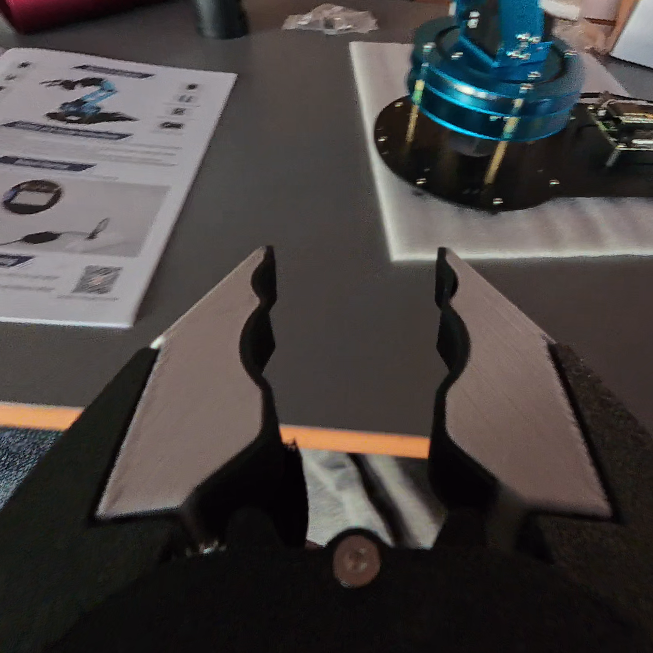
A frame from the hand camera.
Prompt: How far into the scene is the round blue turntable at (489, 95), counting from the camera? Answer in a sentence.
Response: The round blue turntable at (489, 95) has a depth from the camera of 0.229 m.

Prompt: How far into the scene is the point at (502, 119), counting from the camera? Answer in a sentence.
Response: The point at (502, 119) has a depth from the camera of 0.239 m.

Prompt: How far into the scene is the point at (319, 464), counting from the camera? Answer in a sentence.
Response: The point at (319, 464) has a depth from the camera of 0.225 m.

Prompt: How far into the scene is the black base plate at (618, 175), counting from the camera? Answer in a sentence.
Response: The black base plate at (618, 175) has a depth from the camera of 0.297 m.

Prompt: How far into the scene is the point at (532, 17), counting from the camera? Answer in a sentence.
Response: The point at (532, 17) has a depth from the camera of 0.212 m.

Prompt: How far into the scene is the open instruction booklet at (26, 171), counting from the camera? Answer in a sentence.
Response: The open instruction booklet at (26, 171) has a depth from the camera of 0.302 m.

